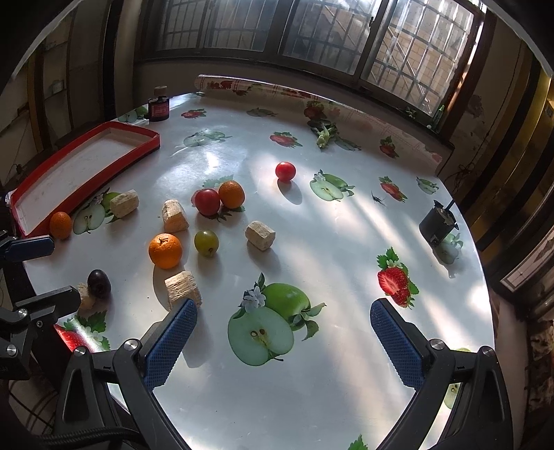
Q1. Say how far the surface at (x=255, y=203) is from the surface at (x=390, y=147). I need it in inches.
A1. About 22.0 inches apart.

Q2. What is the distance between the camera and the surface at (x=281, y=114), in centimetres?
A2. Roughly 58.1 centimetres.

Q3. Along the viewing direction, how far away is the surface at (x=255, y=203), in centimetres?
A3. About 28.6 centimetres.

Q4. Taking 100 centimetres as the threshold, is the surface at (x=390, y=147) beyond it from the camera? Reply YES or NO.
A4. NO

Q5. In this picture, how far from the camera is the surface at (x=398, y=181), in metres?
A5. About 0.465 metres.

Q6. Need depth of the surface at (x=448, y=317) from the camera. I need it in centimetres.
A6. It's 23.2 centimetres away.

